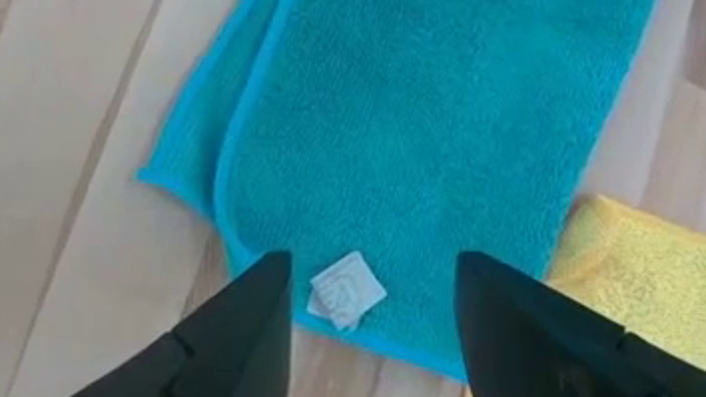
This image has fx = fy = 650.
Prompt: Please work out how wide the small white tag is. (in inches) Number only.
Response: 1.0

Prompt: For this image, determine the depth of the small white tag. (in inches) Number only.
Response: 9.2

